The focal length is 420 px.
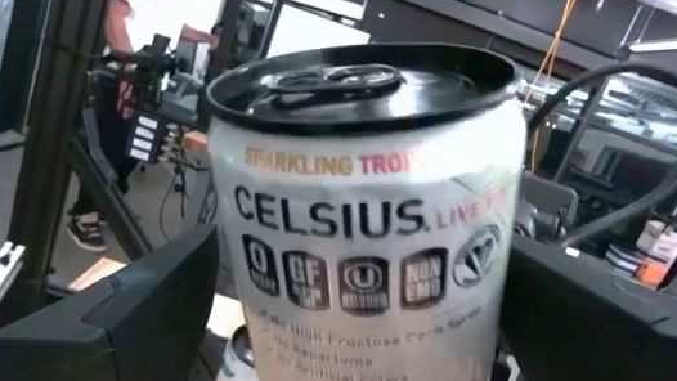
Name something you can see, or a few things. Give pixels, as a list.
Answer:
- lid [358, 81]

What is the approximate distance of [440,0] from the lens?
365.8cm

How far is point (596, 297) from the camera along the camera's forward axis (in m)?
0.070

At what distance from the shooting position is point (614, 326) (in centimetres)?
6.7

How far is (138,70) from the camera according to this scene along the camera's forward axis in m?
1.425

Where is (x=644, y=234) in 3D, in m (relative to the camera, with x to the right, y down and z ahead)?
(3.115, 0.450, 4.409)

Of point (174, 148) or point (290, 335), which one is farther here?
point (174, 148)

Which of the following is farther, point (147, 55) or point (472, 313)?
point (147, 55)

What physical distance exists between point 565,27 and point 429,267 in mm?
4365

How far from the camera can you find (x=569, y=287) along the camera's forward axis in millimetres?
75

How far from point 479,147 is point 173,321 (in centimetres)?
6.2

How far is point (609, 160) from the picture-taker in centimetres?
393.1

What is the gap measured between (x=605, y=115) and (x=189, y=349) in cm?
454.3

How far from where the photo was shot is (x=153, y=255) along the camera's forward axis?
0.084 meters

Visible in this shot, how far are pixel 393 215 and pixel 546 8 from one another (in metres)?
4.332

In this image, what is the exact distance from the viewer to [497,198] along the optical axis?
70mm

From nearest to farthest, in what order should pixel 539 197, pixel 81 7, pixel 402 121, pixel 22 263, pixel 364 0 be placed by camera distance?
pixel 402 121
pixel 539 197
pixel 81 7
pixel 22 263
pixel 364 0

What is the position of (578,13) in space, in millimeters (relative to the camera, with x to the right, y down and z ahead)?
(2086, -1541, 3655)
